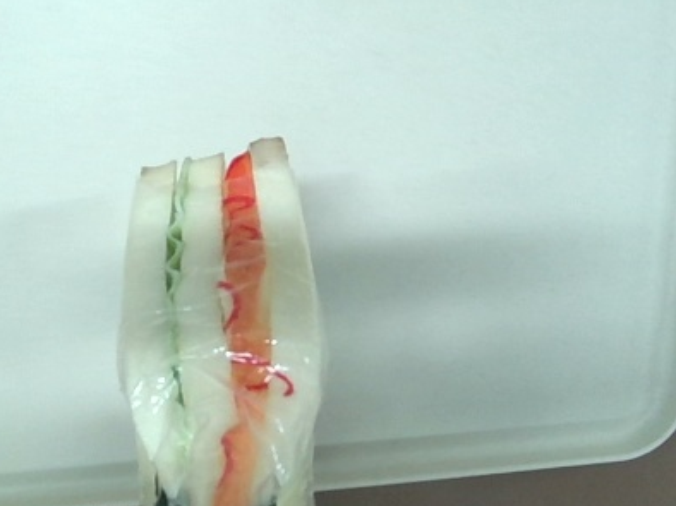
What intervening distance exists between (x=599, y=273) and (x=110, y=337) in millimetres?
233

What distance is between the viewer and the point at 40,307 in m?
0.286

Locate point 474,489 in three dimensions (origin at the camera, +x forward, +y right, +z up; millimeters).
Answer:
(343, 70, -122)

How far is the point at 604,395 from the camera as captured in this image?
0.345 metres

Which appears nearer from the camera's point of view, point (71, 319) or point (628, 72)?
point (71, 319)

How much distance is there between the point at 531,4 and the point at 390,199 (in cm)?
10.1

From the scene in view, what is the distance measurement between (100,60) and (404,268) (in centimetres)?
16.1

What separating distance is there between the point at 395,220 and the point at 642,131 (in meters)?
0.120

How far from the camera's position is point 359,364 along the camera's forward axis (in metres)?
0.318

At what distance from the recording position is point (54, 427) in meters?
0.297

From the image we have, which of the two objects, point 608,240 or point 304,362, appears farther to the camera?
point 608,240

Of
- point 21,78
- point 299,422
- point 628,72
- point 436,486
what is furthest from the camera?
point 436,486

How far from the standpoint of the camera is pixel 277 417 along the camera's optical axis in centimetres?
13.4

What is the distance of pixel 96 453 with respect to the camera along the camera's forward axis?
0.303 metres

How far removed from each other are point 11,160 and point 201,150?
0.081 metres

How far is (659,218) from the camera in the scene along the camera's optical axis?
33.2 cm

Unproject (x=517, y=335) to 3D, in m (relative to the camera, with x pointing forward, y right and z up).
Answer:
(0.330, 0.086, -0.040)

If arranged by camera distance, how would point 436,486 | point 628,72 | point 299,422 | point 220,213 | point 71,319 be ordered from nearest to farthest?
point 299,422
point 220,213
point 71,319
point 628,72
point 436,486

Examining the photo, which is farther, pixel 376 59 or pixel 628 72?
pixel 628 72

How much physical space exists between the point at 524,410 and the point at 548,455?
0.029 meters

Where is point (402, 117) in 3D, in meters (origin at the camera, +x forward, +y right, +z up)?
(0.301, 0.027, 0.059)

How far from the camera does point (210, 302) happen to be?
5.69 inches

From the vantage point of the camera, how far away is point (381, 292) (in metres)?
0.314
